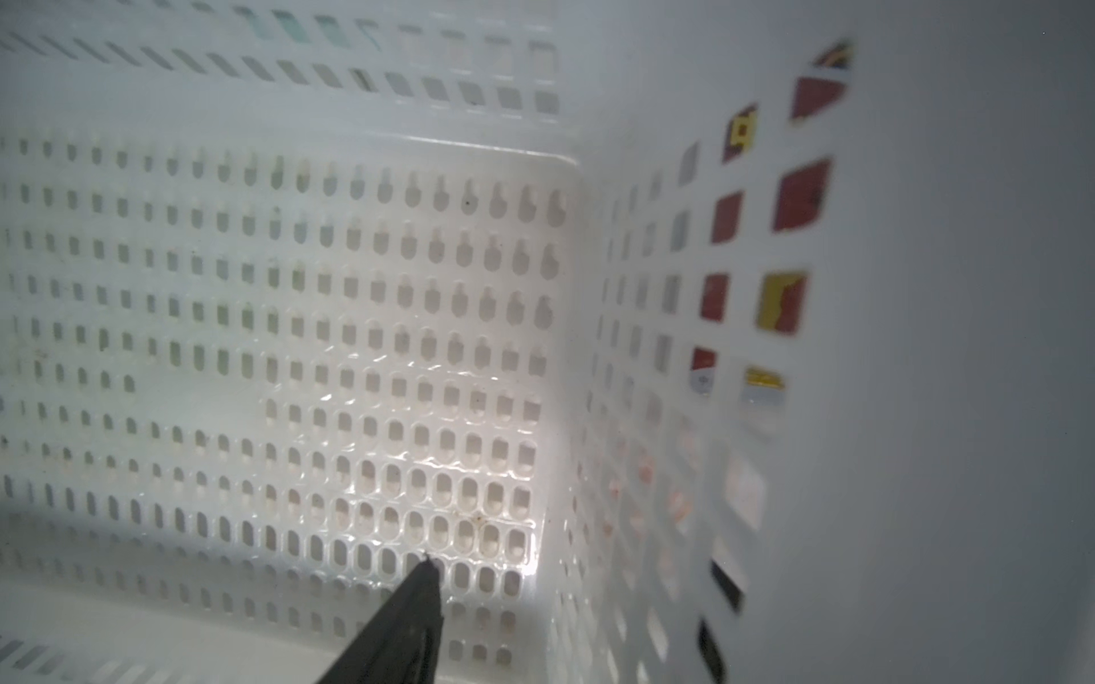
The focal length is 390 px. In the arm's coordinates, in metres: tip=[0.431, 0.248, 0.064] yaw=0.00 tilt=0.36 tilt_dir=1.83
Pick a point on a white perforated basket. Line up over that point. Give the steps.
White perforated basket: at (560, 376)
Where the gripper would land: (565, 495)
Error right in the image: about -0.002 m
Error up in the image: about 0.038 m
Image right, in the arm's axes = (cos(yaw), sin(yaw)) = (cos(0.00), sin(0.00)) = (1.000, 0.000)
Image up, in the arm's axes = (-sin(yaw), cos(yaw)) = (0.000, 1.000)
Move = error right * image right + error up * image up = -0.002 * (1.000, 0.000) + 0.038 * (0.000, 1.000) = (-0.002, 0.038) m
Target = tip + move = (0.431, 0.248) + (-0.002, 0.038) = (0.429, 0.286) m
Distance to move = sqrt((-0.002)^2 + 0.038^2) = 0.038 m
Already lined up (within 0.02 m)? 0.038 >= 0.02, so no
